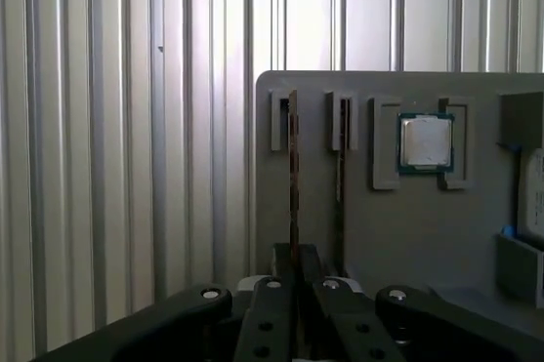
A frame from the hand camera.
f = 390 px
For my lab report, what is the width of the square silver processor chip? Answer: Approximately 0.03m
